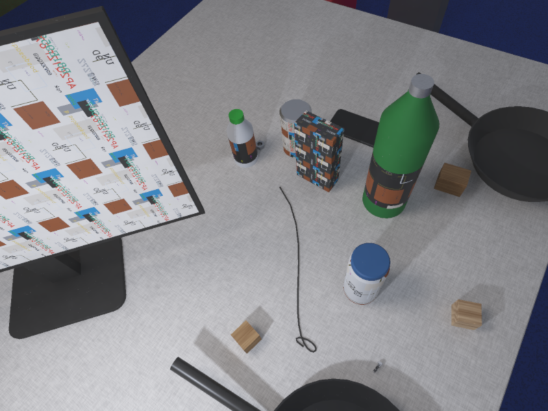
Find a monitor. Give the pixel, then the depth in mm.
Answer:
(77, 169), 487 mm

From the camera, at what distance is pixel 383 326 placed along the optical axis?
64.9 centimetres

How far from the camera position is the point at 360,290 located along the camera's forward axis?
1.968 ft

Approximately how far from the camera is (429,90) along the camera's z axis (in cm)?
50.3

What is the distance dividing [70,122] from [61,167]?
8.0cm

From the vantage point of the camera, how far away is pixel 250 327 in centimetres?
63.3

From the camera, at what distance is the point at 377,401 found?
564mm

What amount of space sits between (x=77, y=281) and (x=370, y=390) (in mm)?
570

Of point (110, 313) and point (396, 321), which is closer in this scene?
point (396, 321)

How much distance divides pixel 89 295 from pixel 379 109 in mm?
750

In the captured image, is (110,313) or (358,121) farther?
(358,121)

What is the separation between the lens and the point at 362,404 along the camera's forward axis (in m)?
0.584

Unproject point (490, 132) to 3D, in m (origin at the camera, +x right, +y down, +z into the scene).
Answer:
(0.481, -0.162, 0.833)

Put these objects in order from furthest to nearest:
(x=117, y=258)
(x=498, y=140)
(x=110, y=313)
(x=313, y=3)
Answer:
1. (x=313, y=3)
2. (x=498, y=140)
3. (x=117, y=258)
4. (x=110, y=313)

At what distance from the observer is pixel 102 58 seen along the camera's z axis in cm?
37.2

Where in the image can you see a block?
[452, 179]

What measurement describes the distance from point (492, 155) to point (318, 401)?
24.18 inches

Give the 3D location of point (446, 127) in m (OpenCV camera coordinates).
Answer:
(0.396, -0.180, 0.856)

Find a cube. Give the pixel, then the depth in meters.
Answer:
[246, 336], 0.626 meters

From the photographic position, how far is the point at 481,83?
35.98 inches
